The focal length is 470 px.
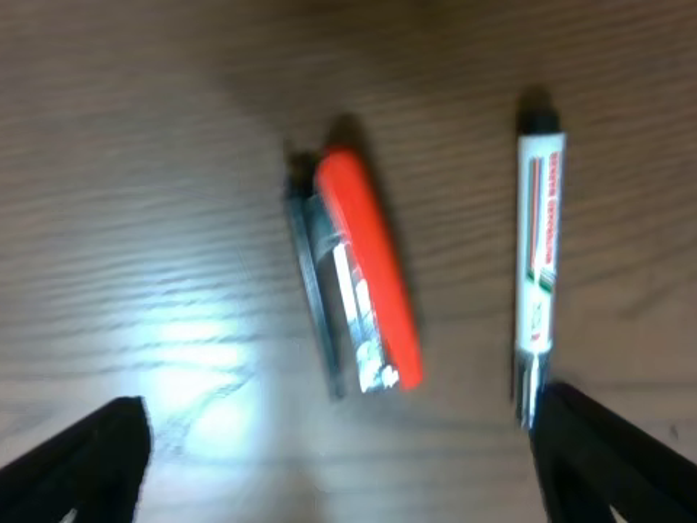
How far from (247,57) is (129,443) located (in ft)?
0.451

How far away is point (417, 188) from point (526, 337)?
0.080 metres

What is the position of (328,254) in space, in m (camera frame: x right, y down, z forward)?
(-0.008, -0.003, 0.197)

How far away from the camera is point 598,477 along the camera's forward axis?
0.236 feet

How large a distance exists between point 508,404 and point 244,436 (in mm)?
128

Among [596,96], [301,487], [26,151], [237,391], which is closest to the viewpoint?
[26,151]

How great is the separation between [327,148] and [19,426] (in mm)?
183

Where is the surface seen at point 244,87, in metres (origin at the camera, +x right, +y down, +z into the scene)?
(-0.039, -0.065, 0.173)

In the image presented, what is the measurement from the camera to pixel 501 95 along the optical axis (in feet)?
0.611

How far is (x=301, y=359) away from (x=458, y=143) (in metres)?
0.114

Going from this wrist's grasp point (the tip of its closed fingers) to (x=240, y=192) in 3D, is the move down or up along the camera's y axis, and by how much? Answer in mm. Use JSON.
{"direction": "up", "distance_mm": 62}

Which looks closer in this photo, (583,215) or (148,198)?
(148,198)

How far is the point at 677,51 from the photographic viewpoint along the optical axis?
19.1 cm

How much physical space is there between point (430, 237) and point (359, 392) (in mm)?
80

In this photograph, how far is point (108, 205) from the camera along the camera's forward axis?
179mm

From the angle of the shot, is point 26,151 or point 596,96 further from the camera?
point 596,96

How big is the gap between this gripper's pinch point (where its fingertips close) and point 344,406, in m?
0.131

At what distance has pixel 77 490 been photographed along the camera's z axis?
69mm

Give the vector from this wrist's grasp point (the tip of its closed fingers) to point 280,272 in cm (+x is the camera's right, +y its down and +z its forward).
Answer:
(-2.4, -3.0, 10.2)

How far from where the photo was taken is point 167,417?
0.693ft

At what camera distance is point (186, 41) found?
0.543 ft

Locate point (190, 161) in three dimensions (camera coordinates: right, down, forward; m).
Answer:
(-0.061, -0.038, 0.178)

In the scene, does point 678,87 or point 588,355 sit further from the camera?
point 588,355

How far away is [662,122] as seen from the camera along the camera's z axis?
7.83 inches

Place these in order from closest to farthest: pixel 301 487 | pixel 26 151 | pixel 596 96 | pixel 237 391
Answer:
pixel 26 151, pixel 596 96, pixel 237 391, pixel 301 487

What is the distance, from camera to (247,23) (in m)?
0.166

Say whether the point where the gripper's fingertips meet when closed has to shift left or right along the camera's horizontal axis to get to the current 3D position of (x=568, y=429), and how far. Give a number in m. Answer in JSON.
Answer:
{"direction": "right", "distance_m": 0.042}
